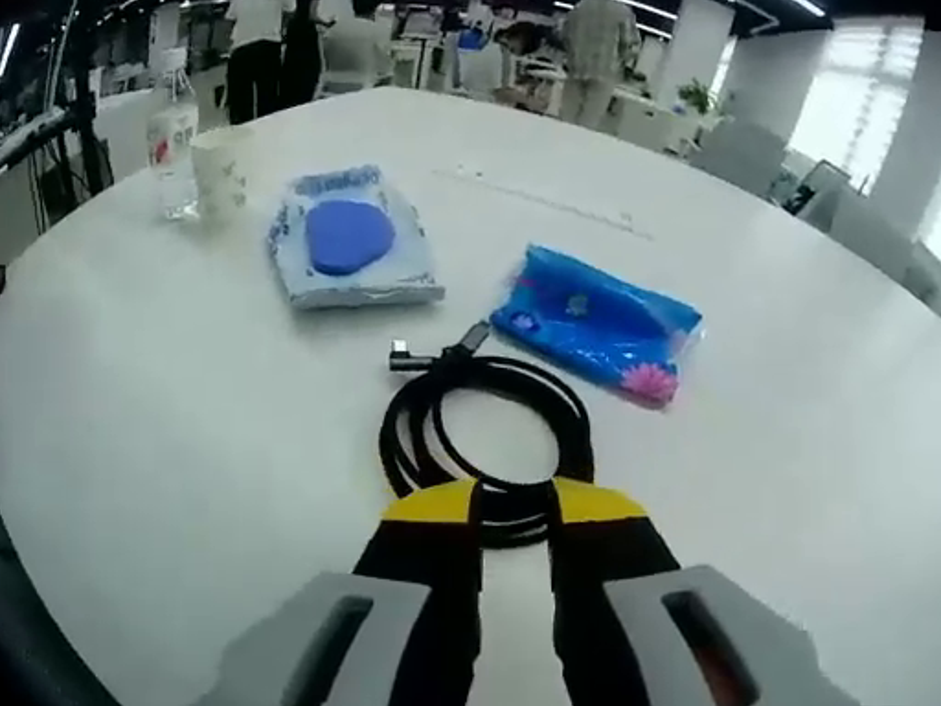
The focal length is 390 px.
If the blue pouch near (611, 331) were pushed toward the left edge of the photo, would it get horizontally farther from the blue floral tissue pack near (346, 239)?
no

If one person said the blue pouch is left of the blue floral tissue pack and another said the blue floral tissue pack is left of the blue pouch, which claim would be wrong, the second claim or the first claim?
the first claim

